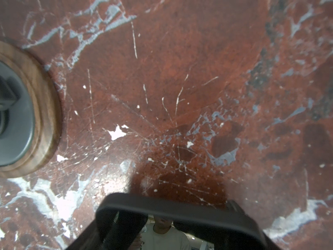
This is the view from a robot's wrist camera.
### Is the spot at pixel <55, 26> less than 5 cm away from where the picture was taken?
no

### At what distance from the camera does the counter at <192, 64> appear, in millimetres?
Looks like 89 mm.

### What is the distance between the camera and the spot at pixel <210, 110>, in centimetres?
I'd say 9.1 cm.

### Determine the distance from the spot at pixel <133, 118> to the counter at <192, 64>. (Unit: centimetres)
~5.1 cm

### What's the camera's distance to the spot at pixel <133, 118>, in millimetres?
About 98 mm.

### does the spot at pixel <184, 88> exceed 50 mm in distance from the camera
yes

